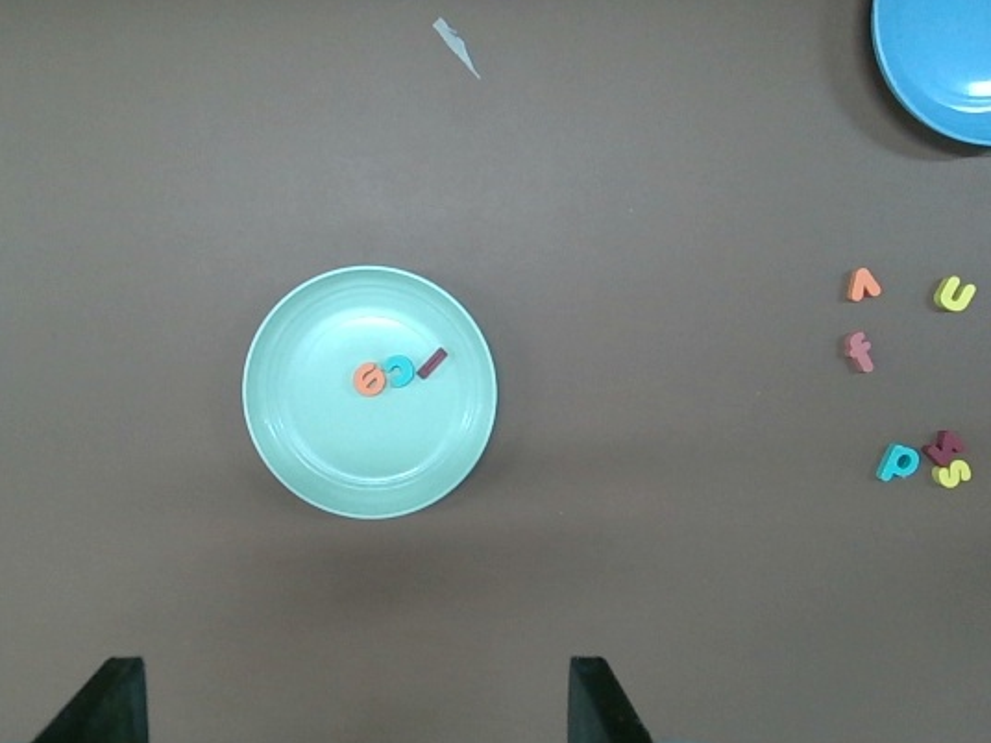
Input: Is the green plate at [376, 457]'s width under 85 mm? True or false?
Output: False.
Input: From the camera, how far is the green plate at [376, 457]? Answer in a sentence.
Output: Relative to the camera, the green plate at [376, 457] sits at a depth of 579 mm.
